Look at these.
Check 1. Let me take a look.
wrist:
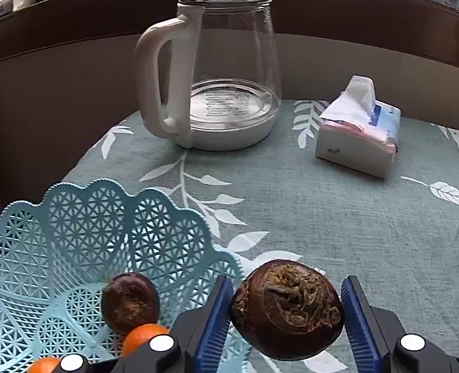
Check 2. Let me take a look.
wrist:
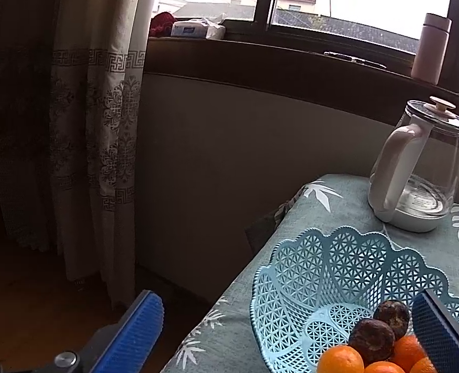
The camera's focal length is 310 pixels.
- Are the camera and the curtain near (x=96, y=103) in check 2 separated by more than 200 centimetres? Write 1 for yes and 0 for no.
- 0
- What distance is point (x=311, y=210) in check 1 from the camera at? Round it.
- 28 centimetres
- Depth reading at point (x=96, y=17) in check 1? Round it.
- 53 centimetres
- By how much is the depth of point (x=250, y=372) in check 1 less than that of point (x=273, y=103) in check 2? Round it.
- 55 centimetres
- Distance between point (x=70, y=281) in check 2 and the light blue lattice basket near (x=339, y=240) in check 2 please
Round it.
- 123 centimetres
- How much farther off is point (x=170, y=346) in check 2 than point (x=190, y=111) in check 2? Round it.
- 13 centimetres
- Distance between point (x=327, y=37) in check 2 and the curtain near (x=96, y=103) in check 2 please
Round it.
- 66 centimetres
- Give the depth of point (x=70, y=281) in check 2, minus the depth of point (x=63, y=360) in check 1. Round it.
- 110 centimetres
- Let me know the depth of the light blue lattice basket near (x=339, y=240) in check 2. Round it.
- 30 centimetres
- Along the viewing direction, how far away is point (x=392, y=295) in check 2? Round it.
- 28 centimetres
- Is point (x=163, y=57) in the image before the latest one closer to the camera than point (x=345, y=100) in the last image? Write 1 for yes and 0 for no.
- 1
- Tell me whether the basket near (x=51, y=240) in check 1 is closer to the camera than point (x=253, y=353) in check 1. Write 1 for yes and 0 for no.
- 0
